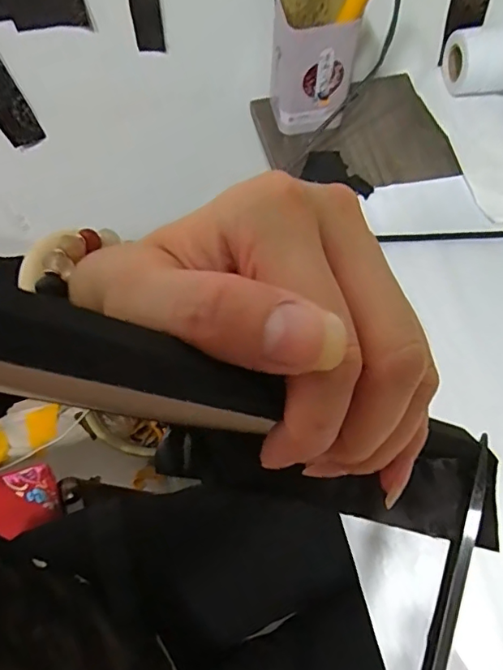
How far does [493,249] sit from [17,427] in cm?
111.8

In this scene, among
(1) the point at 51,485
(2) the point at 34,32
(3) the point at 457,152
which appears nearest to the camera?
(2) the point at 34,32

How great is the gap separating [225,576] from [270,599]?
0.162 ft

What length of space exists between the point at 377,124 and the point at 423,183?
89mm

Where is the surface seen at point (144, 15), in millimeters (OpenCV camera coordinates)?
(-97, -292, 511)

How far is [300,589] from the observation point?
1.551ft

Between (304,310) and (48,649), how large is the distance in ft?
0.835

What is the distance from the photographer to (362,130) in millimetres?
574

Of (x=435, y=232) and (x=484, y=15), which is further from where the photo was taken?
(x=484, y=15)

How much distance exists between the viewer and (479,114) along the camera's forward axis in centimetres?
57.5

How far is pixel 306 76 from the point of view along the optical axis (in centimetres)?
51.1

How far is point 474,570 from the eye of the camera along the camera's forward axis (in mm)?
381

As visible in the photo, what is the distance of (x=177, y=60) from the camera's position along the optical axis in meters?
0.556

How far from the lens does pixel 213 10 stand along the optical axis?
0.514 meters

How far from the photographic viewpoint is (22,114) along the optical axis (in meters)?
0.578

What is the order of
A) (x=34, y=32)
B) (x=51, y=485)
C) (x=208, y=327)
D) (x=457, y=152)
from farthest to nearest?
1. (x=51, y=485)
2. (x=457, y=152)
3. (x=34, y=32)
4. (x=208, y=327)

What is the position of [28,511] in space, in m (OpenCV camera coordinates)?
(-0.282, 0.227, 0.654)

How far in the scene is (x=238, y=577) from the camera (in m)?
0.465

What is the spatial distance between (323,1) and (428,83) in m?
0.163

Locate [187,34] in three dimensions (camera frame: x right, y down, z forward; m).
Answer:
(-0.060, -0.287, 0.532)

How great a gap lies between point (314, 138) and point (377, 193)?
9.1 cm

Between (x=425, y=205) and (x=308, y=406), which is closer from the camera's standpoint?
(x=308, y=406)
